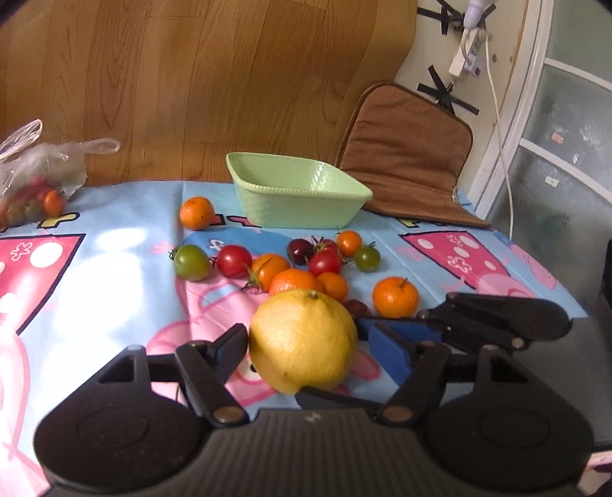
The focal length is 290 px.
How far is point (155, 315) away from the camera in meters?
0.18

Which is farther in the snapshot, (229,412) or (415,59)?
(415,59)

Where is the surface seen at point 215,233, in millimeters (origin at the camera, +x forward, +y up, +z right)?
(286, 31, -102)

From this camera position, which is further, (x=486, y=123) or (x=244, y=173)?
(x=486, y=123)

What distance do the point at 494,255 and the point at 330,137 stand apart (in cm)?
37.2

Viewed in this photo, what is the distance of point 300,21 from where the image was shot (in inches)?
12.48

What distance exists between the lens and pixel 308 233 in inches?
13.12

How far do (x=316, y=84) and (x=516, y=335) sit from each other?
18.07 inches

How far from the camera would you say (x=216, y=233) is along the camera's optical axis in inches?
11.23

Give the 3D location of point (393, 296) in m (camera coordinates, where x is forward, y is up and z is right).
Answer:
(0.226, -0.028, 0.066)

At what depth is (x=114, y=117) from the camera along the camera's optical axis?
319 millimetres

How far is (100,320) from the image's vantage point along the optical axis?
0.16 m

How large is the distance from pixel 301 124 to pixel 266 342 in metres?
0.43

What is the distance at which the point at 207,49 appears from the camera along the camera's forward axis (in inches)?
12.15

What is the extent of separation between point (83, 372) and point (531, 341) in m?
0.26

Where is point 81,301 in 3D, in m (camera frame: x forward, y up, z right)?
(0.162, -0.029, -0.176)

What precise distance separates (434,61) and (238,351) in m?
0.64

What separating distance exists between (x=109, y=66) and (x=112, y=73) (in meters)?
0.01

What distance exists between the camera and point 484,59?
0.41 meters

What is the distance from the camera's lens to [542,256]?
581mm

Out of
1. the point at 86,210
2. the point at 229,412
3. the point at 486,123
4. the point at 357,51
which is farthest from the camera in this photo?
the point at 486,123

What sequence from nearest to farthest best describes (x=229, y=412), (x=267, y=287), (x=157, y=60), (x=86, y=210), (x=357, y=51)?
1. (x=229, y=412)
2. (x=267, y=287)
3. (x=86, y=210)
4. (x=157, y=60)
5. (x=357, y=51)
